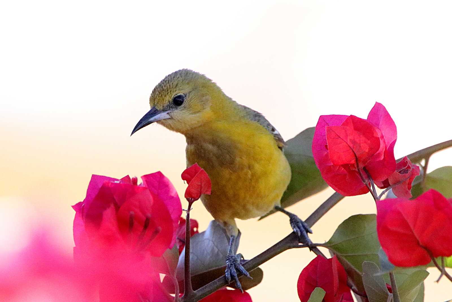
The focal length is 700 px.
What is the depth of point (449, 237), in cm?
28.2
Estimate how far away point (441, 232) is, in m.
0.282
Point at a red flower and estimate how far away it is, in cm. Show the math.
Location: (354, 150)
Endpoints: (321, 173), (393, 122)
Span in the image = √((393 − 321)² + (173 − 122)²) = 88 px
Physical span ≈ 3.9 cm
Distance from the camera = focal length × physical span ÷ span in the image = 700 × 3.9 ÷ 88 = 31.0 cm
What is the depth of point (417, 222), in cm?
28.2
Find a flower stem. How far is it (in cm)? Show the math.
Location: (186, 260)
Endpoints: (187, 298), (188, 198)
Span in the image = √((188 − 187)² + (298 − 198)²) = 100 px
Physical span ≈ 4.4 cm
Distance from the camera = focal length × physical span ÷ span in the image = 700 × 4.4 ÷ 100 = 30.8 cm
